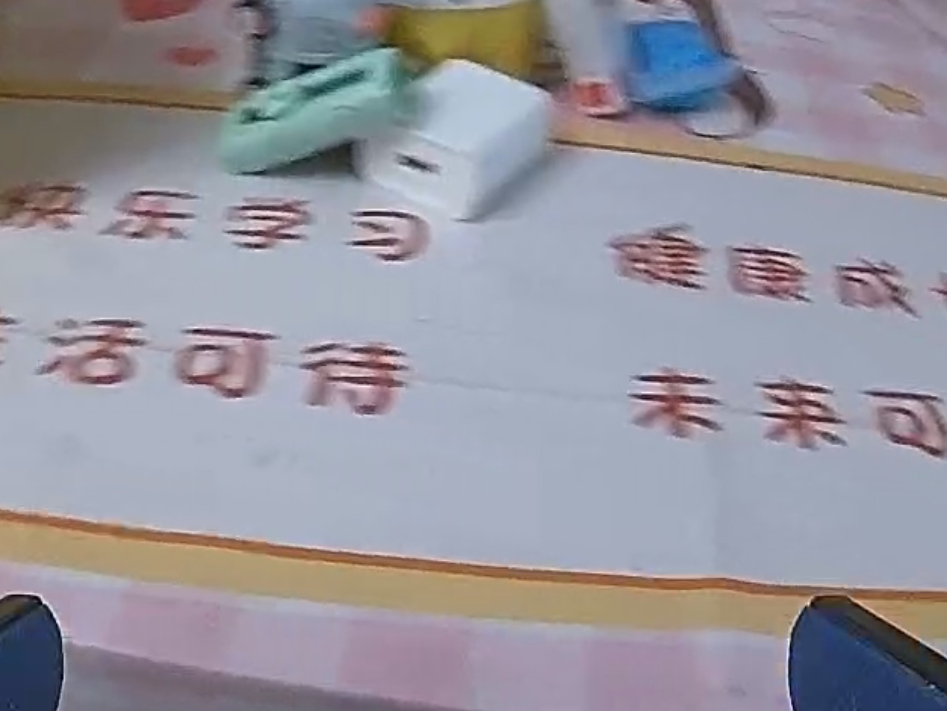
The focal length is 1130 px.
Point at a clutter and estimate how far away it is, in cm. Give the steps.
Position in the image: (480, 126)
Opposite edges: (408, 199), (516, 79)
Apparent size = sqrt((516 - 408)^2 + (199 - 79)^2) = 161 px
True size: about 5.5 cm
Distance = focal length * true size / apparent size = 1130 * 5.5 / 161 = 38.6 cm
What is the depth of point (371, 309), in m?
0.327
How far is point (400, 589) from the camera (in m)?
0.256
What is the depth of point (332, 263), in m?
0.342
